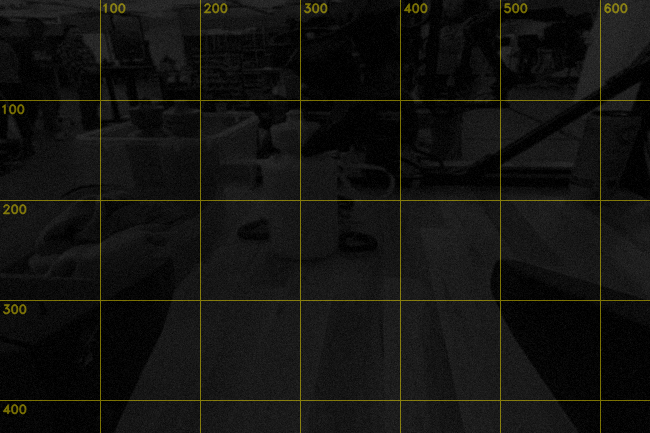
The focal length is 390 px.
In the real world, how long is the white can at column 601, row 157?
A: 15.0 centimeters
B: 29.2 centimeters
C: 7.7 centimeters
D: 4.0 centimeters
A: 15.0 centimeters

